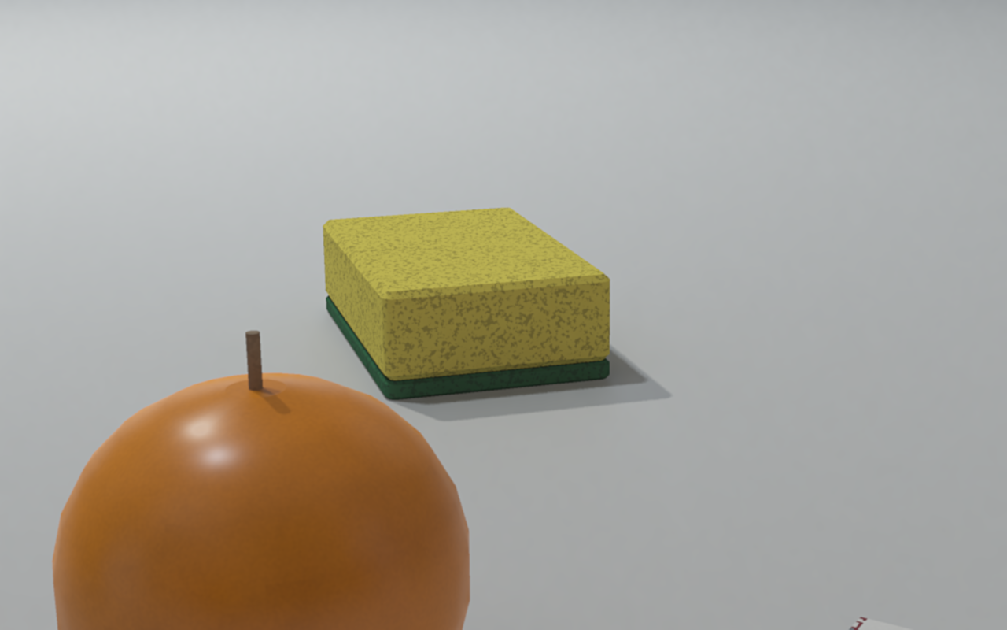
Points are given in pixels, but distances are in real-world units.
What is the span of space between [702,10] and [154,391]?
1.41 meters

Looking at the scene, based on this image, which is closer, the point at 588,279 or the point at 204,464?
the point at 204,464

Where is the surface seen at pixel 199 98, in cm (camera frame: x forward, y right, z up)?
(114.5, -22.0, 15.7)

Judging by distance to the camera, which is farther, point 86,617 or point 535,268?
point 535,268

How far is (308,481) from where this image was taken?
0.26m

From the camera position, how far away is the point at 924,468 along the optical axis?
1.386 feet

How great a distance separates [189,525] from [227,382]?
3.7 cm

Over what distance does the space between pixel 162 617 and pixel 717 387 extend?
10.66 inches

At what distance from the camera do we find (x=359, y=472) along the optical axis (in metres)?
0.26

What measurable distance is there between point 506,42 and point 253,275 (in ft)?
2.94

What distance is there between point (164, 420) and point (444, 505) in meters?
0.05

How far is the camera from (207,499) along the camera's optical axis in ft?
0.83

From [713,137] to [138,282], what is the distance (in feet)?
1.42

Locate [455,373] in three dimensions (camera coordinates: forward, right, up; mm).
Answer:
(486, -15, -18)

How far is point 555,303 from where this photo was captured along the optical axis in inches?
19.19

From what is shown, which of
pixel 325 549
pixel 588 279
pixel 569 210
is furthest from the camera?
pixel 569 210

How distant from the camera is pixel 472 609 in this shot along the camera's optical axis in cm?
34.5

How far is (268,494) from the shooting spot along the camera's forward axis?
9.98 inches

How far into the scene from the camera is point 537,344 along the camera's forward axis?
19.27 inches

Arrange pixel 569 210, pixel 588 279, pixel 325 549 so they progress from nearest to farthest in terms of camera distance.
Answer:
pixel 325 549
pixel 588 279
pixel 569 210

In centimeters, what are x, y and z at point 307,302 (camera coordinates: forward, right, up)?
(59.5, -7.4, 0.5)

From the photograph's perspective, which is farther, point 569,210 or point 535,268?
point 569,210

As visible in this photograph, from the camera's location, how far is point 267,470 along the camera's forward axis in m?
0.26
